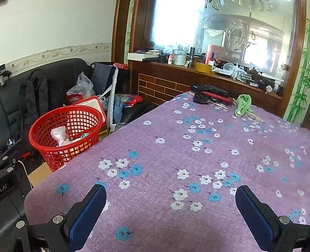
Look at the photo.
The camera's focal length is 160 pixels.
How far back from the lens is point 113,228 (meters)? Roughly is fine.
Its depth is about 0.18 m.

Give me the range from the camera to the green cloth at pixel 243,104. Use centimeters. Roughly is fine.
Roughly 59 cm from the viewpoint.

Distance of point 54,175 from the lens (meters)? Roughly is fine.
Its depth is about 0.25 m.

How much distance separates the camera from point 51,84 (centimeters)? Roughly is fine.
Somewhere near 76 cm.

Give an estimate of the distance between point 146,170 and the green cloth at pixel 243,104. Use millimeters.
Somewhere around 529 mm.

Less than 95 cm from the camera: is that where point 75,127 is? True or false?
true

